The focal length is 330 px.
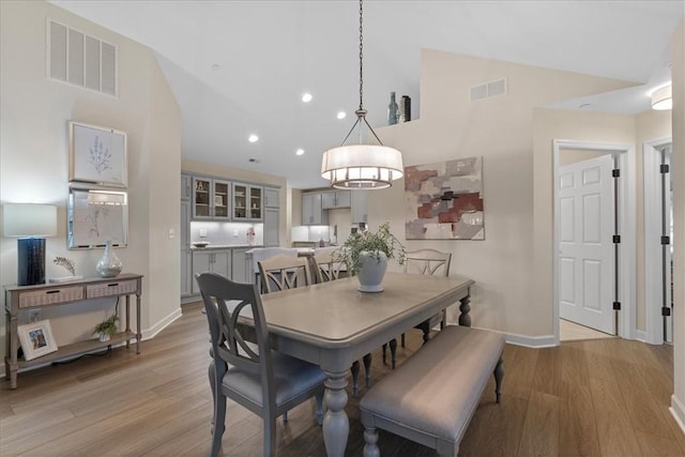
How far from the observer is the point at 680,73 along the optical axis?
1953mm

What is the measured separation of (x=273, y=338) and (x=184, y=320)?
3367 millimetres

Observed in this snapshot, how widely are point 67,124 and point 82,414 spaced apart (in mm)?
2414

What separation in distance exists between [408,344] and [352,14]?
11.2ft

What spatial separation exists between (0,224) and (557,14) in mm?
4477

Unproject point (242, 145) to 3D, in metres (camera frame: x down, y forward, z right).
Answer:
(-1.52, 5.95, -1.82)

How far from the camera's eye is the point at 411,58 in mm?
4141

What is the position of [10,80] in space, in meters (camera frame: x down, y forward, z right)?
(-1.18, 2.62, -2.66)

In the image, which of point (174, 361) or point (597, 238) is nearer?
point (174, 361)

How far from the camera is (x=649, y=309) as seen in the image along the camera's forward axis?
326 centimetres

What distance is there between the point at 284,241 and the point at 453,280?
5.93m

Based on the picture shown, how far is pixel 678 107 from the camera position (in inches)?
79.4

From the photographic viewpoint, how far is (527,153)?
3197mm

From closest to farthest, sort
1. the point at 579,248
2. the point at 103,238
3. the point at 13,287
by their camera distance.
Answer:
the point at 13,287, the point at 103,238, the point at 579,248

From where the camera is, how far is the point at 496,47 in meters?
3.08

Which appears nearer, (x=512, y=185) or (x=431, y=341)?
(x=431, y=341)

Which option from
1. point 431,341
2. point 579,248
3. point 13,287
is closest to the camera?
point 431,341

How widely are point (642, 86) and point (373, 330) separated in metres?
3.07

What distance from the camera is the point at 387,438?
1.86m

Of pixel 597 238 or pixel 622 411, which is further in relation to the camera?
pixel 597 238

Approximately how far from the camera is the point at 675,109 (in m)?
2.05

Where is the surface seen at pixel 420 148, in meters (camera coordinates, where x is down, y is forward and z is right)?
(-0.94, 3.84, 0.91)

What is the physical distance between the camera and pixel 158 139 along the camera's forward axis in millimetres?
3764
